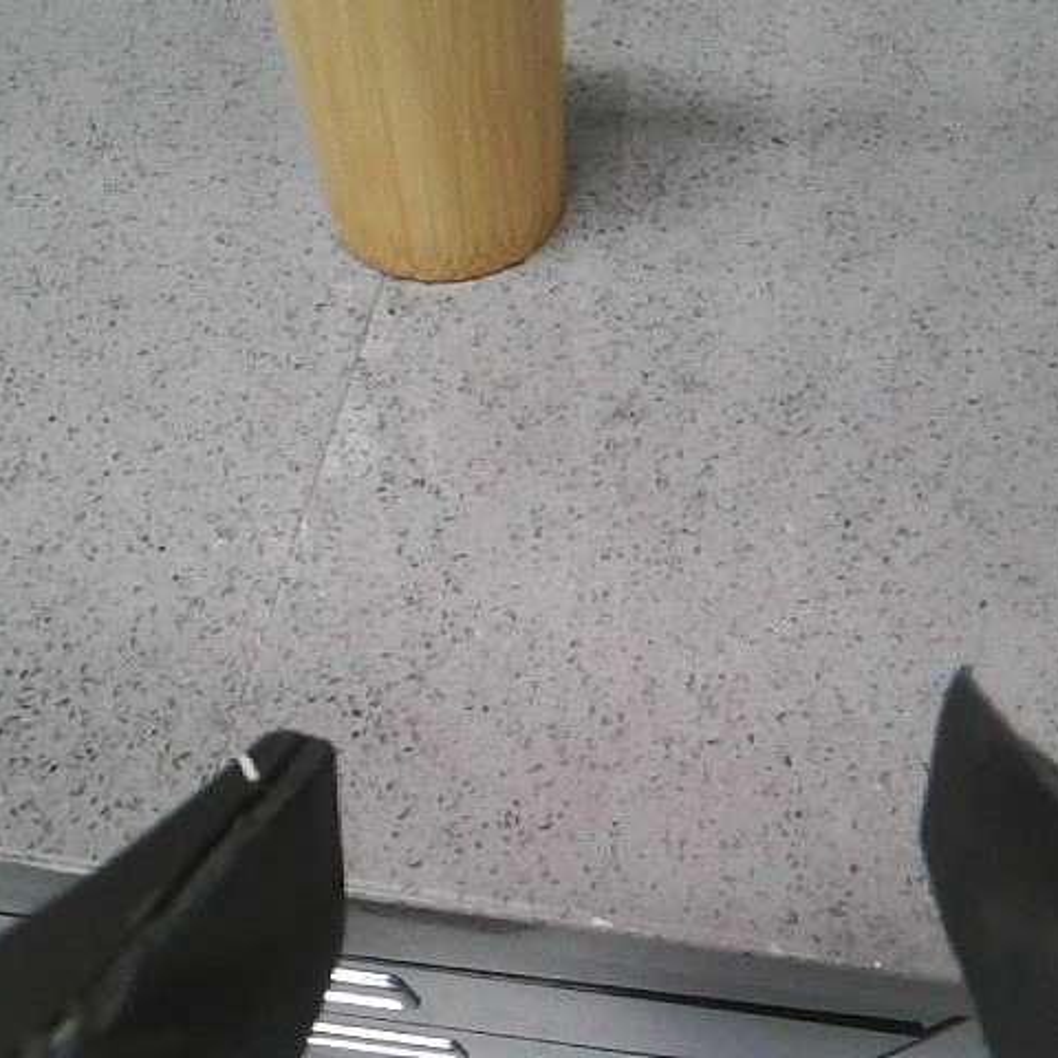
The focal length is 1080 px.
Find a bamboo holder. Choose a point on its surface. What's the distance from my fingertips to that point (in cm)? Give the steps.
Where the fingertips would meet: pixel (633, 801), depth: about 11.7 cm
Bamboo holder: pixel (428, 98), depth: about 29.1 cm
Forward = object depth - fingertip depth = 29.1 - 11.7 = 17.4 cm
Right of the fingertips: about -5.0 cm
Down from the fingertips: about -14.0 cm
Total distance = sqrt(forward^2 + right^2 + down^2) = sqrt(17.4^2 + (-5.0)^2 + (-14.0)^2) = 22.9 cm
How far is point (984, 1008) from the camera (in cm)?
10.1
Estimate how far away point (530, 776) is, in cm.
26.4
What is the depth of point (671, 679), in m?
0.278
